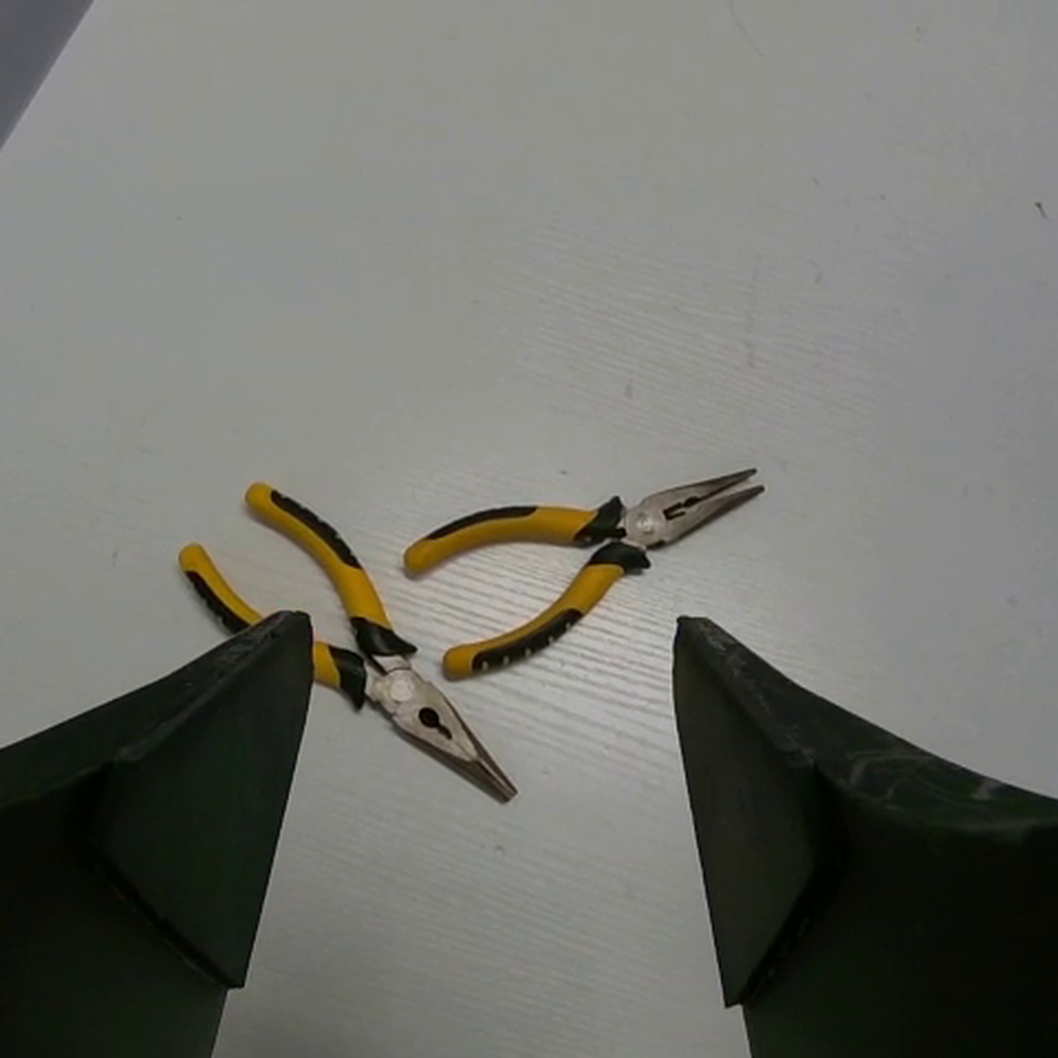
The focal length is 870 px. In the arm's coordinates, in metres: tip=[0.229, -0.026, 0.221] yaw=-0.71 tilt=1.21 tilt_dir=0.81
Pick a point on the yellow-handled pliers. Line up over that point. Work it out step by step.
Yellow-handled pliers: pixel (419, 710)
Where the gripper would land: (438, 739)
Gap right in the image: about -0.008 m
Gap up in the image: about 0.011 m
Image right, in the arm's axes = (cos(yaw), sin(yaw)) = (cos(-0.71), sin(-0.71)) = (0.758, -0.652)
Image up, in the arm's axes = (-sin(yaw), cos(yaw)) = (0.652, 0.758)
Move = gap right * image right + gap up * image up = -0.008 * (0.758, -0.652) + 0.011 * (0.652, 0.758) = (0.001, 0.014) m
Goal = tip + move = (0.229, -0.026) + (0.001, 0.014) = (0.230, -0.012) m
Distance to move = sqrt(0.001^2 + 0.014^2) = 0.014 m
Already lined up (within 0.02 m)? 0.014 < 0.02, so yes
